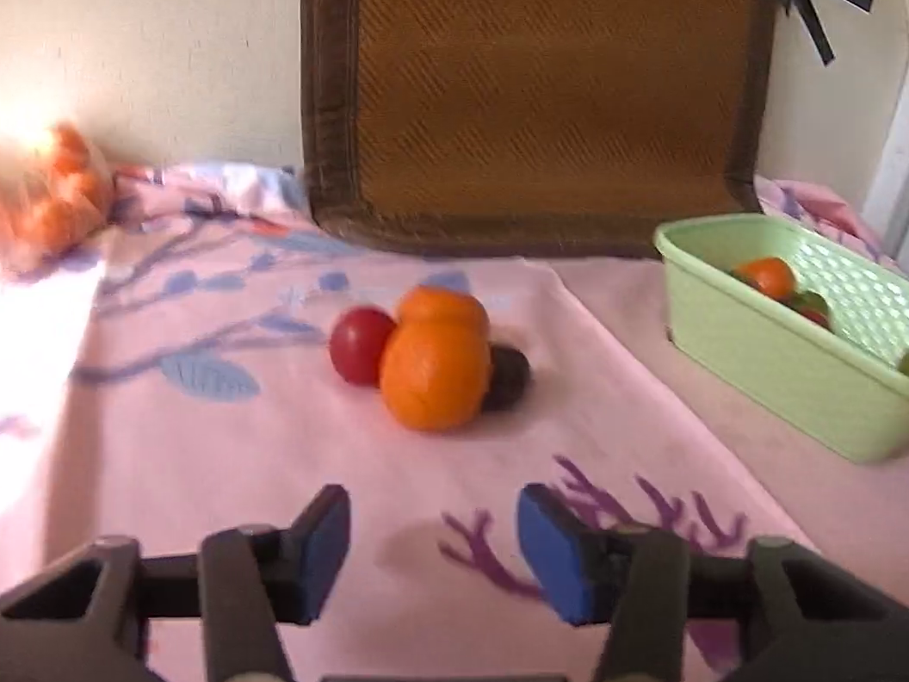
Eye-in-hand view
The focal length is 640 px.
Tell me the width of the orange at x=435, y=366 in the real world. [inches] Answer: It measures about 1.4 in.
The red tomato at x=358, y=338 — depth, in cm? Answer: That's 23.3 cm.
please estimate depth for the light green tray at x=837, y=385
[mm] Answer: Roughly 232 mm from the viewpoint.
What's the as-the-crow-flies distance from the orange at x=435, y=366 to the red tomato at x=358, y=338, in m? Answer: My estimate is 0.040 m.
